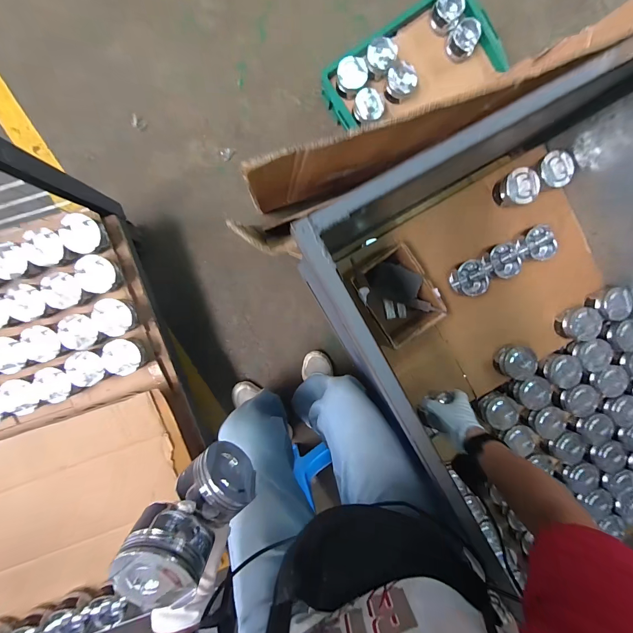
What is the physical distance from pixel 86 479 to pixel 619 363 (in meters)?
1.378

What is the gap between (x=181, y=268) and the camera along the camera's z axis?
103.7 cm

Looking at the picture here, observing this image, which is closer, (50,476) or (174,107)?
(50,476)

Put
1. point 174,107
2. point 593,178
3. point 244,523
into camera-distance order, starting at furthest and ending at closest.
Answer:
1. point 174,107
2. point 593,178
3. point 244,523

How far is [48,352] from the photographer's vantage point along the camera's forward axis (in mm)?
745

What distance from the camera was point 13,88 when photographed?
0.894 metres

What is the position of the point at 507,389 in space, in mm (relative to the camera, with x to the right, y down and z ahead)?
(501, 191, 792)

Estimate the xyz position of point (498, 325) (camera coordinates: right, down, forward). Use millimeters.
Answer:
(488, 24, 809)

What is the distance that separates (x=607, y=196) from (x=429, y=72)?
59.6 centimetres

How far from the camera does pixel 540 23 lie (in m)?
0.951

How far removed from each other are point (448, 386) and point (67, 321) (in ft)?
3.136

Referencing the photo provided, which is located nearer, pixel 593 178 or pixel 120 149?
pixel 593 178

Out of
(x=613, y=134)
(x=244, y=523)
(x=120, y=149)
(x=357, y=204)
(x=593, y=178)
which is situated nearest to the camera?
(x=357, y=204)

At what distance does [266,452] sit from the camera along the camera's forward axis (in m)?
0.581

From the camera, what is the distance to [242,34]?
3.058ft

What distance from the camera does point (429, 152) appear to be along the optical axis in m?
0.341

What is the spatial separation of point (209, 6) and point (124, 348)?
3.336 feet

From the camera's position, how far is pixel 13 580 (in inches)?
29.48

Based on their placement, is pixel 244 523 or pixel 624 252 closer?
pixel 244 523

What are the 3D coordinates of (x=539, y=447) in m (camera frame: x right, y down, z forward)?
(0.594, 0.350, 0.805)

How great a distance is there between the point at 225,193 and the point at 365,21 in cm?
71.1

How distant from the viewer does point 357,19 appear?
96.7 cm

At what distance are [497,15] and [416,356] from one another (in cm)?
111.3
